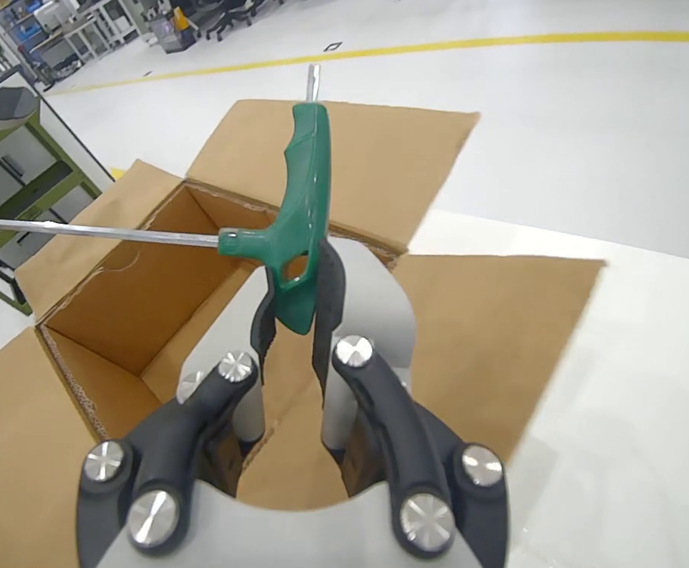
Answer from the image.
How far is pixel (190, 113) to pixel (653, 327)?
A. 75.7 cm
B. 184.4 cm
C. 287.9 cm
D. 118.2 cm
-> C
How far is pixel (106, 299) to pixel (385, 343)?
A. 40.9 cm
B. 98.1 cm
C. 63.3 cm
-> A
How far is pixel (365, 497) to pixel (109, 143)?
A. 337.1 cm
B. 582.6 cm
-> A
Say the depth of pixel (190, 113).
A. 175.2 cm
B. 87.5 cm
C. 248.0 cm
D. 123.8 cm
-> C
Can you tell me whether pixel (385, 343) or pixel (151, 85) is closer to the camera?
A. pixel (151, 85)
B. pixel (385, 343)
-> B
